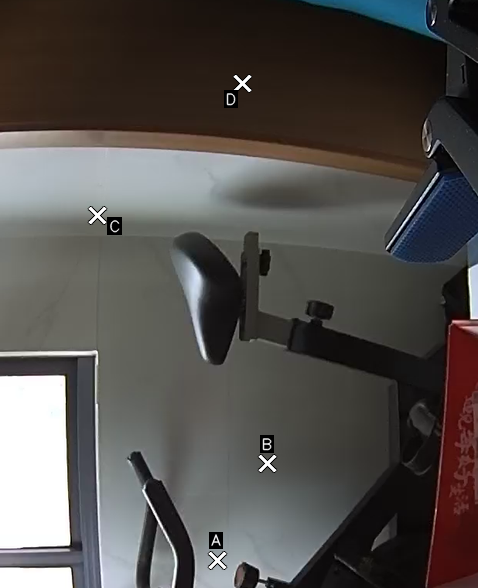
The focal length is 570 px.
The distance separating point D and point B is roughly 89 centimeters.
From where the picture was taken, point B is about 132 centimeters away.
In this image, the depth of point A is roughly 126 centimeters.
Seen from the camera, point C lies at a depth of 116 centimeters.
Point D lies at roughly 77 centimeters from the camera.
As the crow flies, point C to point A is 83 centimeters.
